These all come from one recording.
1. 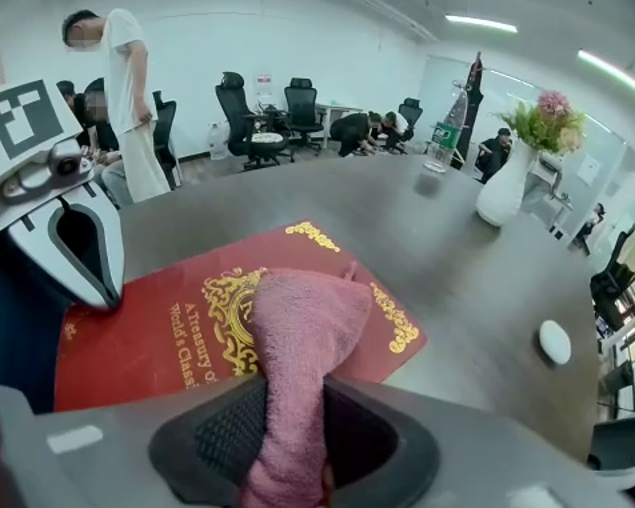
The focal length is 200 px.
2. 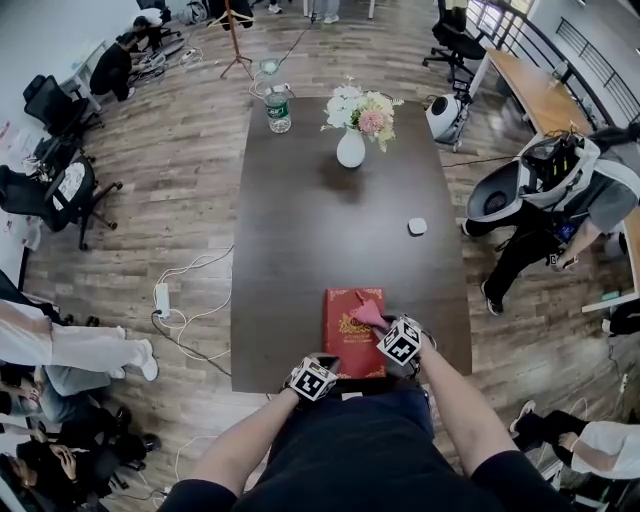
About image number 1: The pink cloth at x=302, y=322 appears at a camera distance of 10.3 centimeters.
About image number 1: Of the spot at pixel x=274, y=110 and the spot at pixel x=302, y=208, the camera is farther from the spot at pixel x=274, y=110.
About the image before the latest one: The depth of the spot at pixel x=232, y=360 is 10.8 centimeters.
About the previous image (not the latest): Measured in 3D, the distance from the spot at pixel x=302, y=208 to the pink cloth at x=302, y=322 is 26.5 centimeters.
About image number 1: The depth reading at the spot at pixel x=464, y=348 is 18.0 centimeters.
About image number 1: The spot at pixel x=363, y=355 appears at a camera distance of 12.0 centimeters.
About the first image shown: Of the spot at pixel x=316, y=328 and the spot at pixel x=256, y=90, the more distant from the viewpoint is the spot at pixel x=256, y=90.
